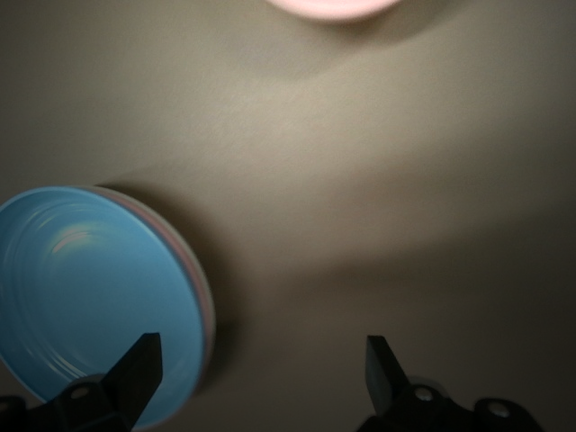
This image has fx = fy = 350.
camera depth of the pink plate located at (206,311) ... 10 inches.
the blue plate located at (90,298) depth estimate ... 11 inches.
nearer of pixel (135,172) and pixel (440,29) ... Pixel (440,29).
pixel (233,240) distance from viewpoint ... 11 inches.
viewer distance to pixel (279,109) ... 10 inches.
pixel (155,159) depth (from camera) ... 10 inches.
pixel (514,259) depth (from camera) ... 9 inches.
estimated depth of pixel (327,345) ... 11 inches.
